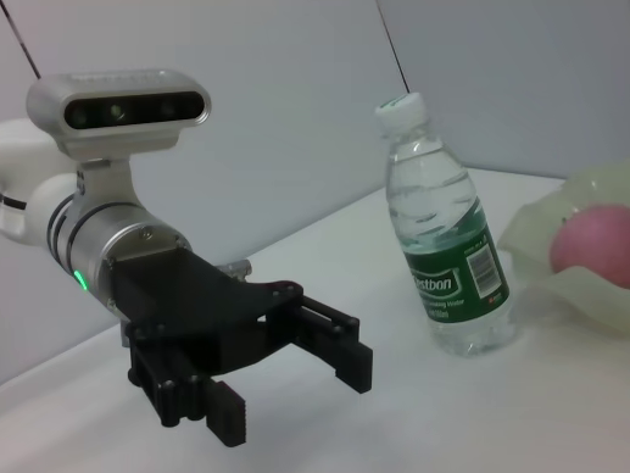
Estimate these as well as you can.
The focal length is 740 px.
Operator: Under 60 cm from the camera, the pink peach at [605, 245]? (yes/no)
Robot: yes
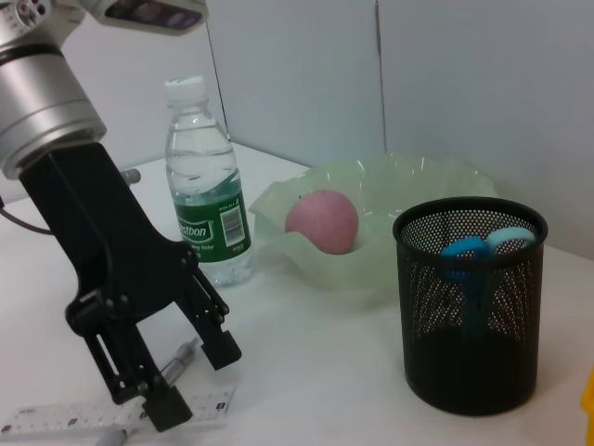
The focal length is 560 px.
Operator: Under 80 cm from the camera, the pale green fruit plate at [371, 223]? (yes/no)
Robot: yes
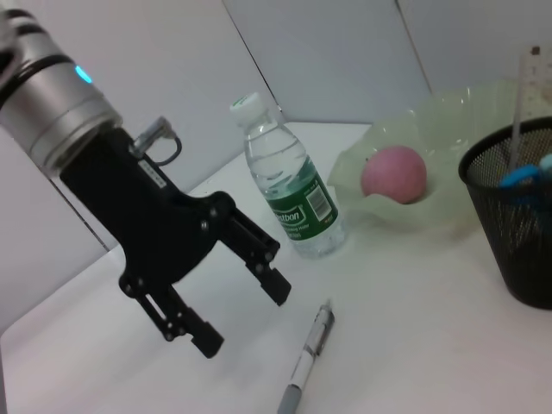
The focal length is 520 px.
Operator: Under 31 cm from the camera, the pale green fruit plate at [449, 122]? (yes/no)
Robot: no
